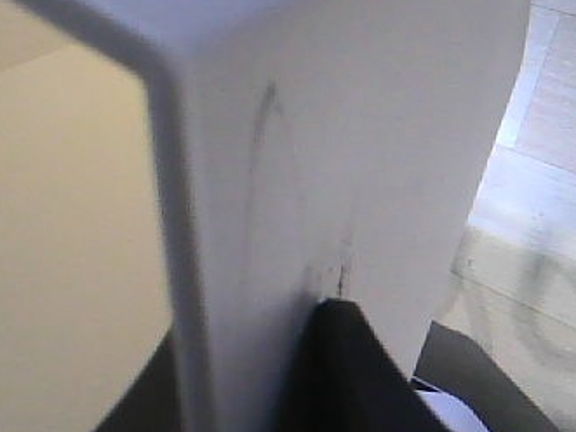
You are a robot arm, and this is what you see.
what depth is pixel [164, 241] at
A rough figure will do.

Approximately 9 centimetres.

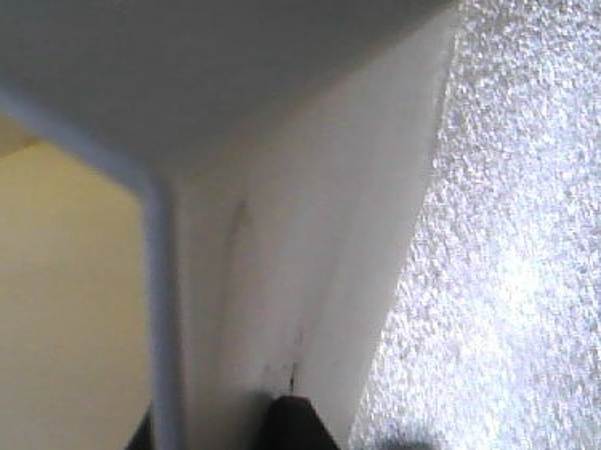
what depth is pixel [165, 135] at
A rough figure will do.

Approximately 6 centimetres.

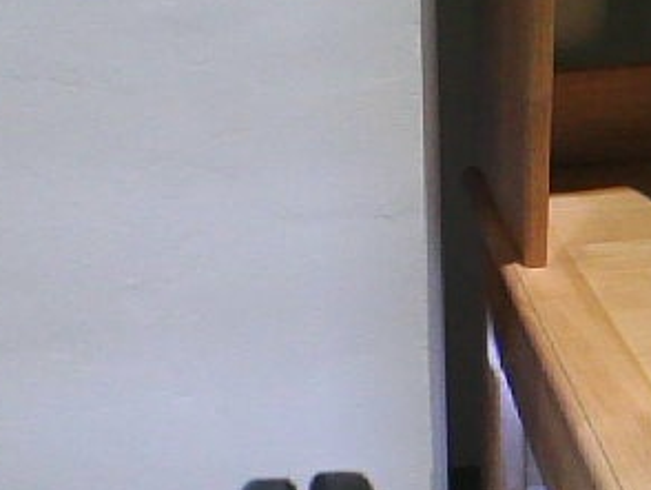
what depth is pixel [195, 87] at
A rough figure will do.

Approximately 71 centimetres.

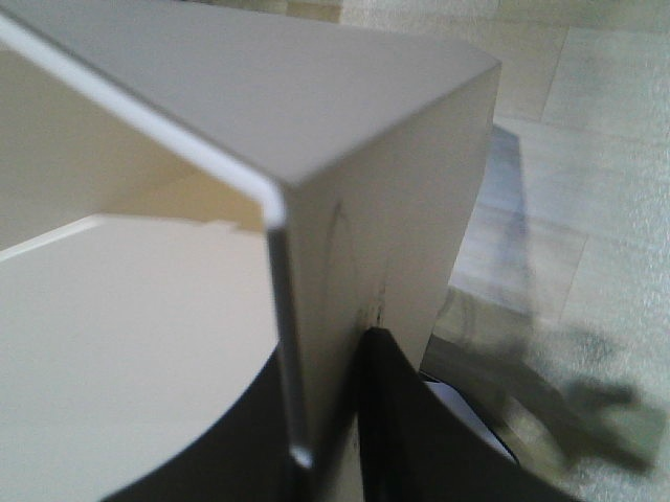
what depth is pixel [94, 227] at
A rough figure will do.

Approximately 40 centimetres.

